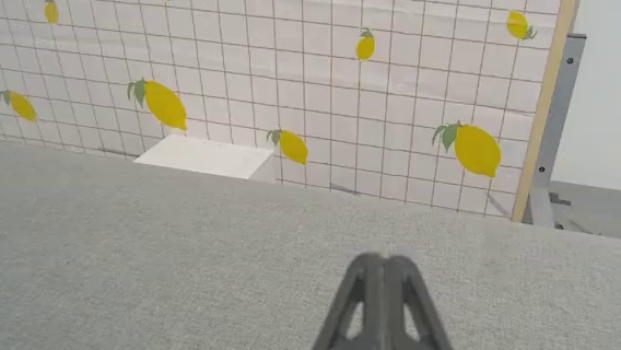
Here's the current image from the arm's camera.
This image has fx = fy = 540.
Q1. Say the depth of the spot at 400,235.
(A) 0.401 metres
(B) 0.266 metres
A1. A

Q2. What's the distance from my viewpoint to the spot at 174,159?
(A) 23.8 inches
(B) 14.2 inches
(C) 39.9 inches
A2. C

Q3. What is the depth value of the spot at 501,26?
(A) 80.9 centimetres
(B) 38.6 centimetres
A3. A

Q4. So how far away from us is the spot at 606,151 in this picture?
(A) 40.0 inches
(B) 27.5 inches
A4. A

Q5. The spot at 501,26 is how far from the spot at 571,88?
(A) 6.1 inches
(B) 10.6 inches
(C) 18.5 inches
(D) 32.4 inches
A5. B

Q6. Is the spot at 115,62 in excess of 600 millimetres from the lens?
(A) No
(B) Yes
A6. B

